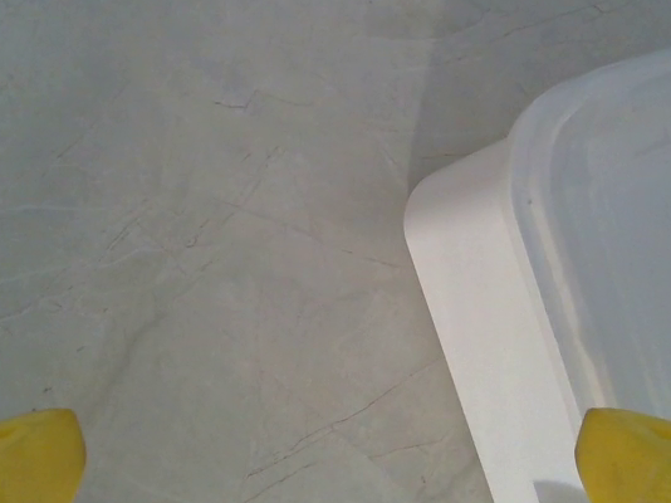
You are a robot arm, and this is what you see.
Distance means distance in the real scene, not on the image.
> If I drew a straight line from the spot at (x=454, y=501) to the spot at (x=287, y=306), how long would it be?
About 89 millimetres
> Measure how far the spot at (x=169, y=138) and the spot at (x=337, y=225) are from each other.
About 58 millimetres
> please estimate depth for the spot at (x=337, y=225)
About 162 millimetres
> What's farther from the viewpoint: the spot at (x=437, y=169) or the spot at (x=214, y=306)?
The spot at (x=437, y=169)
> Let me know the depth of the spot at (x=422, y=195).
About 161 millimetres
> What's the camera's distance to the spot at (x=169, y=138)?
About 146 millimetres
